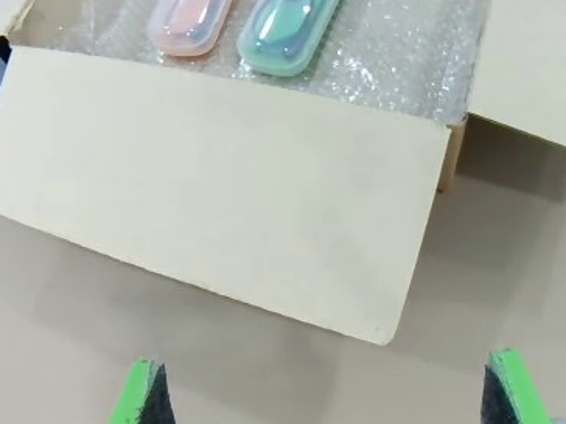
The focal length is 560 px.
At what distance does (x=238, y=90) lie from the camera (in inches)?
13.68

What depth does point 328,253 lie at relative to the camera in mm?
315

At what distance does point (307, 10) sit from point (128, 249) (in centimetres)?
24.0

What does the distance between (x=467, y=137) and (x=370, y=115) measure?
0.12 meters

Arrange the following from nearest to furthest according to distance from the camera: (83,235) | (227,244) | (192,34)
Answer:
(227,244) < (83,235) < (192,34)

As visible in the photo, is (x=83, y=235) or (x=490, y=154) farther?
(x=490, y=154)

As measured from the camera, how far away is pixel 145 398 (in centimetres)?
11.8

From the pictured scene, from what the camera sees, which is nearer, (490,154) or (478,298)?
(478,298)

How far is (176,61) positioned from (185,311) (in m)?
0.22

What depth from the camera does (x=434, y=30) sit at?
1.424ft

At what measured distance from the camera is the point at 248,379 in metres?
0.38

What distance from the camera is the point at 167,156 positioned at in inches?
13.89

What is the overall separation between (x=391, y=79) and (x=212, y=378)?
26.3cm

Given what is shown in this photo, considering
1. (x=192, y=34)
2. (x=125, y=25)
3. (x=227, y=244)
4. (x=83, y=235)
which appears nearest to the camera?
(x=227, y=244)

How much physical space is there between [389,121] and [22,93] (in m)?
0.28

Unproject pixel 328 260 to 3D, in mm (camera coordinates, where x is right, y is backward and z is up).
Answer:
(26, -315, -27)

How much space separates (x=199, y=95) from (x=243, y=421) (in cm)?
22.3

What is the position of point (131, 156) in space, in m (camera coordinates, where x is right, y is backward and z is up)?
(-0.100, -0.360, 0.037)

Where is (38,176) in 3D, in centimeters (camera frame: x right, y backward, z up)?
(-17.6, -38.0, 2.6)

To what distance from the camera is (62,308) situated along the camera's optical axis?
17.03 inches

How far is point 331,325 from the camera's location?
30.8 cm

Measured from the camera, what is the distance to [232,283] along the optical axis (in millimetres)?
326

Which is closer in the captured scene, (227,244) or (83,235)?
(227,244)
